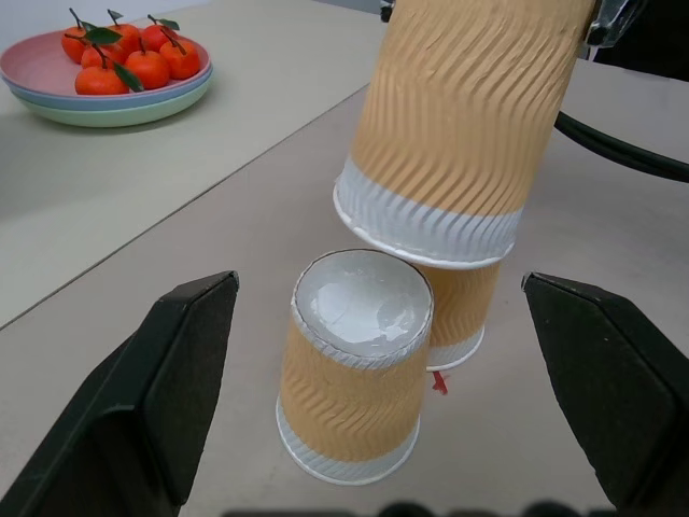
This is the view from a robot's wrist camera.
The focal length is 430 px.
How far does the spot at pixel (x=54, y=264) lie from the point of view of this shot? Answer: around 27.1 cm
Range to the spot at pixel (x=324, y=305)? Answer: around 15.0 cm
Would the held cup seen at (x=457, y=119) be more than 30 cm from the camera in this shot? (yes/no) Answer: no
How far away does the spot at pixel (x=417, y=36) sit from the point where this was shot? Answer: around 12.7 cm
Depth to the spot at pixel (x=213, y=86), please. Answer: around 48.9 cm
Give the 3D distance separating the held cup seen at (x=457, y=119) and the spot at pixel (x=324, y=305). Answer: around 7.5 cm
